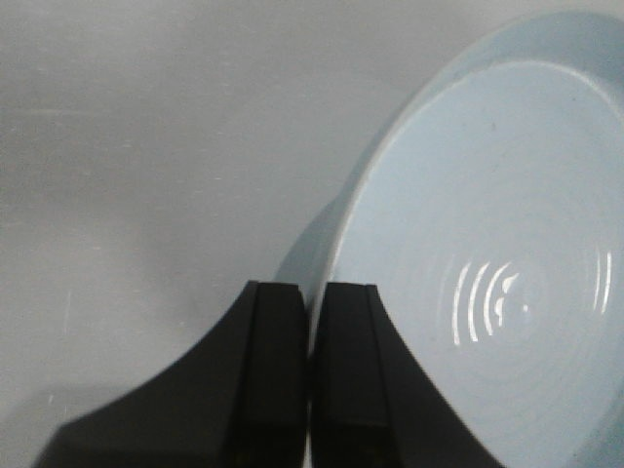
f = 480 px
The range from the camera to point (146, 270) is 17.0cm.
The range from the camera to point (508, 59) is 14.2cm.
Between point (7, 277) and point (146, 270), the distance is 4.2cm.
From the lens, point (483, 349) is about 14.9cm away.
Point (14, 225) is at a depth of 15.1cm.
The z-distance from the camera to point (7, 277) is 15.2cm.
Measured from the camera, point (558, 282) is 16.1cm away.
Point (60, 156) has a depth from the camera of 15.4cm.
